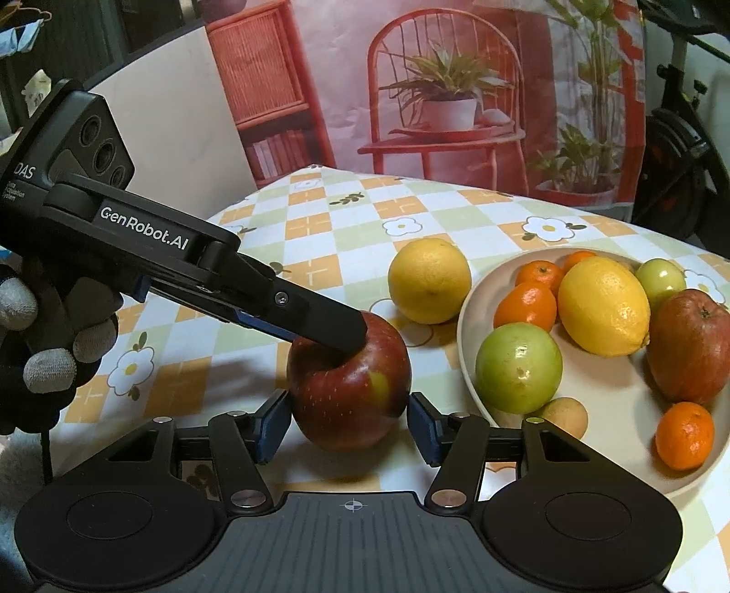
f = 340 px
* **measured depth of the green apple near (518,359):** 5.4 inches
* **viewer distance to the yellow lemon near (429,274):** 7.7 inches
* **the yellow lemon near (429,274) width, estimated:** 2.0 inches
